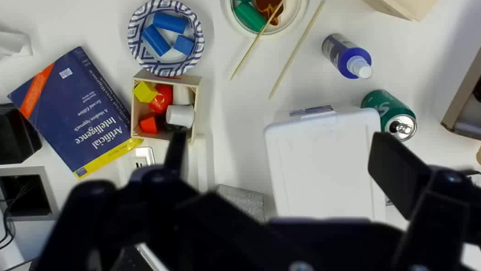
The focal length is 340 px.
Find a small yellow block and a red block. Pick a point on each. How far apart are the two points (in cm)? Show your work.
Small yellow block: pixel (145, 91), depth ≈ 66.7 cm
Red block: pixel (162, 99), depth ≈ 69.4 cm
Gap in the image plane ≈ 3.2 cm
Depth gap = 69.4 − 66.7 = 2.7 cm
Total distance = √(gap in the image plane² + depth gap²) = √(3.2² + 2.7²) = 4.2 cm
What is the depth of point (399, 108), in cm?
61.3
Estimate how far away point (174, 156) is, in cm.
13.1
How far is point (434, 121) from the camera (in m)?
0.71
